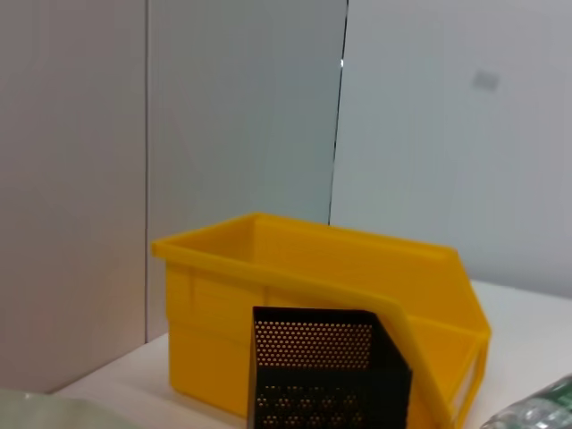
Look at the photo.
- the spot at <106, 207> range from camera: 42.7 cm.
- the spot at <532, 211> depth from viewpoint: 71.4 cm.
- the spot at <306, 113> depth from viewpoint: 71.5 cm.
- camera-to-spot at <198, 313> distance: 38.4 cm.
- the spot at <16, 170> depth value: 35.6 cm.
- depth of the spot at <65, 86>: 37.8 cm.
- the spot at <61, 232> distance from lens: 39.4 cm.
